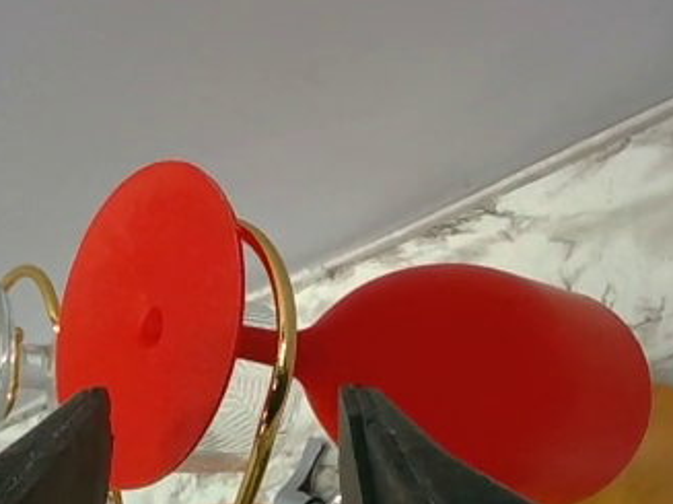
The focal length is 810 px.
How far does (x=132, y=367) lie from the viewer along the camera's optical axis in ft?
0.590

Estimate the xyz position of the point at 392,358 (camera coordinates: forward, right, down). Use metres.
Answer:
(0.226, 0.015, 0.030)

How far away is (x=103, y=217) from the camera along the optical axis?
19.9cm

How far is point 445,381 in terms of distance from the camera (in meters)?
0.227

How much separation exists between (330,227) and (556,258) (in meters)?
0.169

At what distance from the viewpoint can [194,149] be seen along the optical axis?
481mm

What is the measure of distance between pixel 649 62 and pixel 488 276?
0.872ft

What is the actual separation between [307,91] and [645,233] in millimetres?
206

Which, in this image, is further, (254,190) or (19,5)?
(254,190)

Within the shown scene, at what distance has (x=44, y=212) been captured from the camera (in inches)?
20.77

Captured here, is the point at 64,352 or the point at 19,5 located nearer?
the point at 64,352

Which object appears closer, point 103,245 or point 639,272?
point 103,245

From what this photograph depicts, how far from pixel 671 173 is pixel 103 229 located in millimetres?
367

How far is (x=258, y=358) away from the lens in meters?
0.159

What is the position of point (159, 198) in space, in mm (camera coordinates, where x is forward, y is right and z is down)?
(182, -41, -12)

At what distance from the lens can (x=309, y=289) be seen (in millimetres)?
647

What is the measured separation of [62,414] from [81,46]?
0.299 metres

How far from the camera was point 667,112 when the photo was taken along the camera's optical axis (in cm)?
48.0

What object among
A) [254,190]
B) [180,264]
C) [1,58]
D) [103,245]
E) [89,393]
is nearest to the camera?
[89,393]

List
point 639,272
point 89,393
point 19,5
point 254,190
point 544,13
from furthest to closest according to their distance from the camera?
1. point 254,190
2. point 639,272
3. point 544,13
4. point 19,5
5. point 89,393

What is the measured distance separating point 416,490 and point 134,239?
115mm

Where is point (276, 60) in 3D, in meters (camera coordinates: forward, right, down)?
(0.415, -0.031, -0.097)

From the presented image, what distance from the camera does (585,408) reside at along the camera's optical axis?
244 mm
